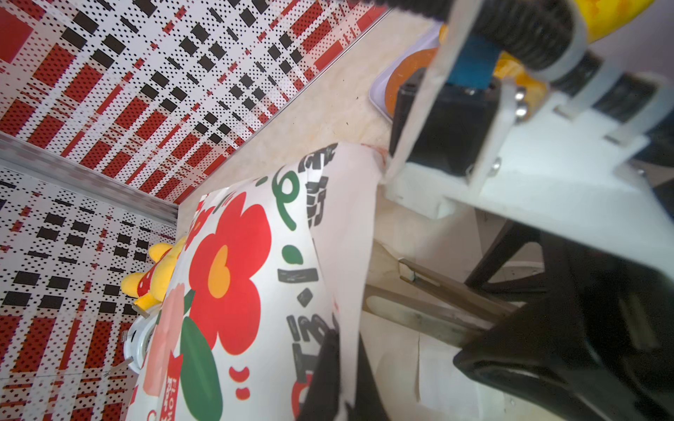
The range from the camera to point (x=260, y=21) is 432 millimeters.
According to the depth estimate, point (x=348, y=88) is 411 millimeters from the camera.
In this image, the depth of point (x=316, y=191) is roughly 131 millimeters.
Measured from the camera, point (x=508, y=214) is 74 millimeters away.
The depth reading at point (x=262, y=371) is 115 millimeters.
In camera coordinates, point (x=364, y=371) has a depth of 67 millimeters.
